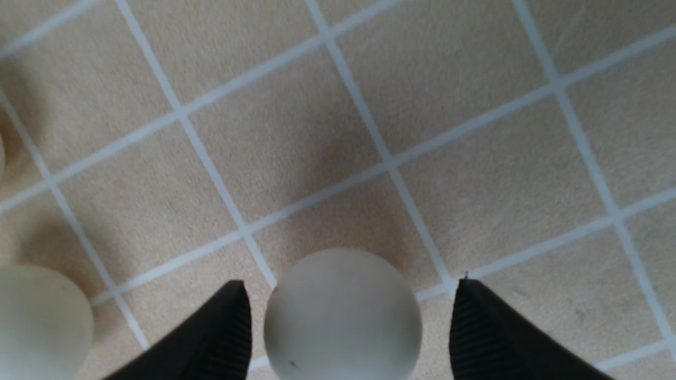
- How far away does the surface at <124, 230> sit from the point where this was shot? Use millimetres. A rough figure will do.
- 145 mm
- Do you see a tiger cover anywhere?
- No
